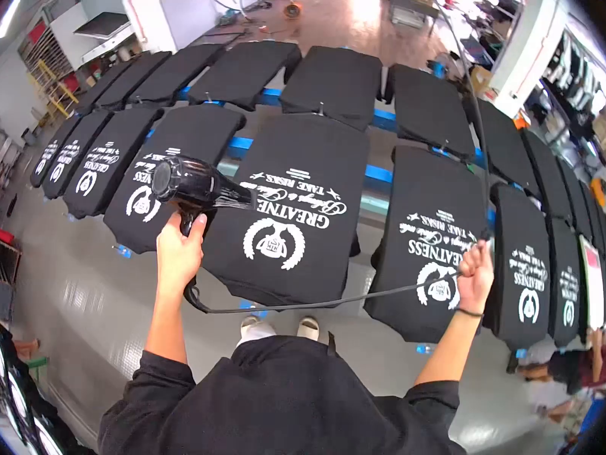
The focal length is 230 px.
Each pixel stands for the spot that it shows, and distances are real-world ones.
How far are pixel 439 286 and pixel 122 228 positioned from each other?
1.098 m

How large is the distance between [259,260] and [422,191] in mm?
570

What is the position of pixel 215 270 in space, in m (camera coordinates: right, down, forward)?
(-0.247, 0.122, 0.618)

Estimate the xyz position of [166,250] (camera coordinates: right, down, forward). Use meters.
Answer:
(-0.195, 0.032, 0.293)

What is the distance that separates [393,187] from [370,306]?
39.8 cm

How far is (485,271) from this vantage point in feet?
1.103

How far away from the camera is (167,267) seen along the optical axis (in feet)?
0.941

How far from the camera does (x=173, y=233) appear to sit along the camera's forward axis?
31.0 centimetres

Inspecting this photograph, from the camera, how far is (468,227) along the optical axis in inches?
26.33

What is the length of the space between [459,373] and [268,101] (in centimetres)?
115.4

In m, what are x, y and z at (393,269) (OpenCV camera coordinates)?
(0.259, 0.118, 0.626)

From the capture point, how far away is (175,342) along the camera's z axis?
28.3 centimetres

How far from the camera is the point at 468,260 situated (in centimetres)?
36.5

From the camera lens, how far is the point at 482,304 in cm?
32.3

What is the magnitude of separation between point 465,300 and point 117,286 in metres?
1.965

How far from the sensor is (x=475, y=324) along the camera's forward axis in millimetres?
322

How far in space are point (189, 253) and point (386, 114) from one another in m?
0.988

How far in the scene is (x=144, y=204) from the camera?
694 millimetres
